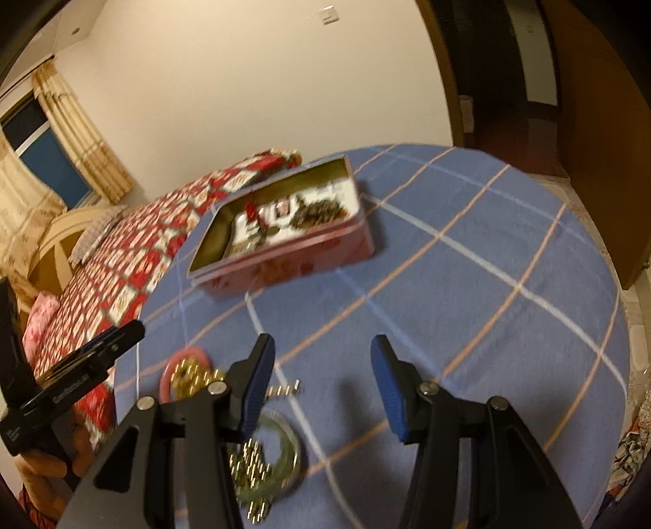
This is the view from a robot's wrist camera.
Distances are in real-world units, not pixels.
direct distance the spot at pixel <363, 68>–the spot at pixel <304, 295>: 1312 mm
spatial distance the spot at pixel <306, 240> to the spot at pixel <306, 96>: 1381 mm
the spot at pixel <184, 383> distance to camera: 194 mm
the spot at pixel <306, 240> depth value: 212 mm
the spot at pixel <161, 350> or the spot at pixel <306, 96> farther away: The spot at pixel <306, 96>
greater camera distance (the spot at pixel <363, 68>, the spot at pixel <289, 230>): The spot at pixel <363, 68>
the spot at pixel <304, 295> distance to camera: 230 mm
